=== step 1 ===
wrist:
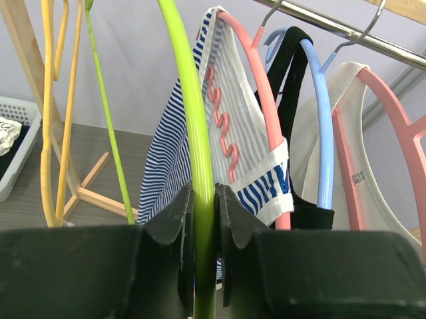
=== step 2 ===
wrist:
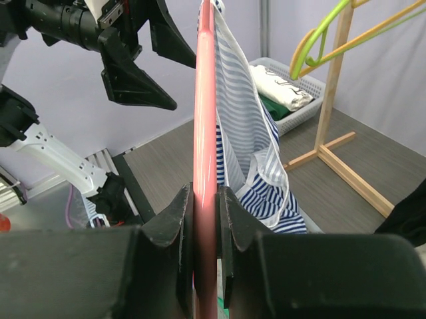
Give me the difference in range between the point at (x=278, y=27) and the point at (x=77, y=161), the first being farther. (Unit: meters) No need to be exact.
0.37

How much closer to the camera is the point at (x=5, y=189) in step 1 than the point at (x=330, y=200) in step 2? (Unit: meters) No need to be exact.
0.11

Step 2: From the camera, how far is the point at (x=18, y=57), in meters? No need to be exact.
0.66

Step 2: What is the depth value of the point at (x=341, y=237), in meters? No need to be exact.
0.03

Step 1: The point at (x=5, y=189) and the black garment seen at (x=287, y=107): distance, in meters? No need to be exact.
0.61

